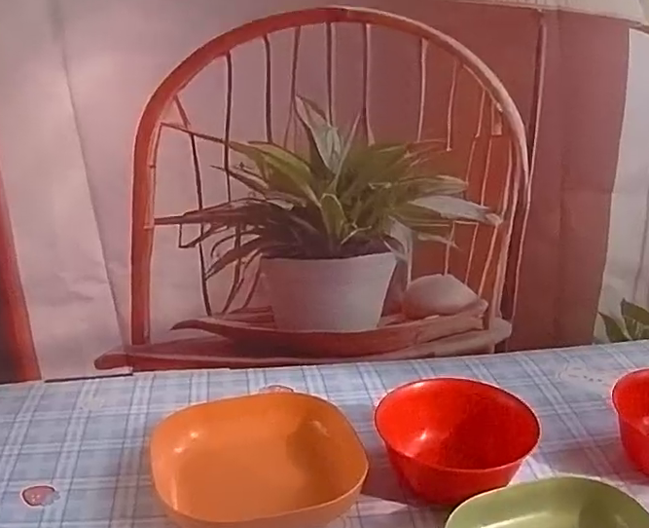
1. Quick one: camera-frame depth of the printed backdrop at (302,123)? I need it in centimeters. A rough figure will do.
70 centimeters.
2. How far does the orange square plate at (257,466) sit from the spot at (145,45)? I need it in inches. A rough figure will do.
~16 inches
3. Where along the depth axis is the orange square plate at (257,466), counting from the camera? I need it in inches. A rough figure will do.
21 inches or so.
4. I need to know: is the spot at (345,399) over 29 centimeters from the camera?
yes
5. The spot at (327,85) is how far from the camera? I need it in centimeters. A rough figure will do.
69 centimeters or so.
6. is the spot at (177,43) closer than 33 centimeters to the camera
no
